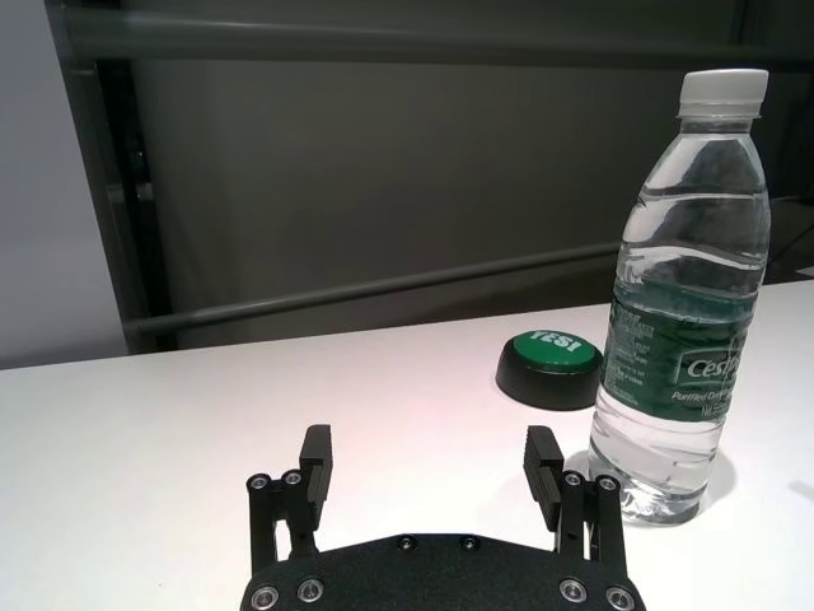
Query: Tell me the actual length of the bottle.
A) 12.2 centimetres
B) 75.6 centimetres
C) 22.5 centimetres
D) 41.2 centimetres
Result: C
Query: Which is nearer to the camera, would you say: the horizontal rail at column 219, row 315 or the bottle?
A) the bottle
B) the horizontal rail
Result: A
